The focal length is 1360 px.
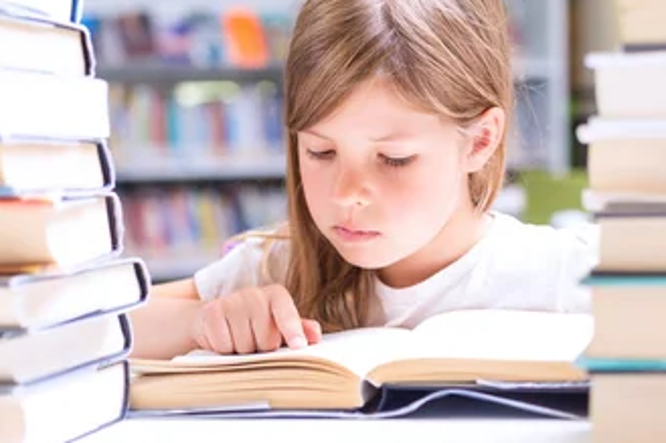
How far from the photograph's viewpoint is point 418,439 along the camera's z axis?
0.78m

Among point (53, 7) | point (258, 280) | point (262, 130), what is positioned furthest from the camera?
point (262, 130)

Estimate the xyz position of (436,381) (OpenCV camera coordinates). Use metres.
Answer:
(0.06, 0.10, 0.86)

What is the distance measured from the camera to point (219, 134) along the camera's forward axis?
492 centimetres

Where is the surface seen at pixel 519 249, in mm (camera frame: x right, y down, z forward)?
(216, 33, 1575)

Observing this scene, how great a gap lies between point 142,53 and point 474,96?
3473 millimetres

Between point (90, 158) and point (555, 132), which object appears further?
point (555, 132)

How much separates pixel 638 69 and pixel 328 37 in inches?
31.7

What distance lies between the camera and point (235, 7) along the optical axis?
500 cm

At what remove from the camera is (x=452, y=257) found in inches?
61.7

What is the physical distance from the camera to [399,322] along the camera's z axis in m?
1.47

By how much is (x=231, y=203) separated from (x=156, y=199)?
0.28 meters

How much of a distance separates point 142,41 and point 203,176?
533 millimetres

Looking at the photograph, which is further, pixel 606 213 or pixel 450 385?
pixel 450 385

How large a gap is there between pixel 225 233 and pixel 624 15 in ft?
14.2

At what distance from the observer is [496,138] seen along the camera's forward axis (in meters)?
1.55

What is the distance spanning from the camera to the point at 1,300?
719 mm

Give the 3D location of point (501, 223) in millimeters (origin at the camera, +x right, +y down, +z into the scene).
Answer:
(205, 3, 1657)

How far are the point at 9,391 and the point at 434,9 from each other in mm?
869

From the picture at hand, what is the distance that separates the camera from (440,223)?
56.6 inches

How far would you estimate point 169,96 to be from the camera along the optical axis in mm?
4993

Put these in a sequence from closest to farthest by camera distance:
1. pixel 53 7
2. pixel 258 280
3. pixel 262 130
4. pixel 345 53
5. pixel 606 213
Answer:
pixel 606 213 < pixel 53 7 < pixel 345 53 < pixel 258 280 < pixel 262 130

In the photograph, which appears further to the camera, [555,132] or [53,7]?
[555,132]
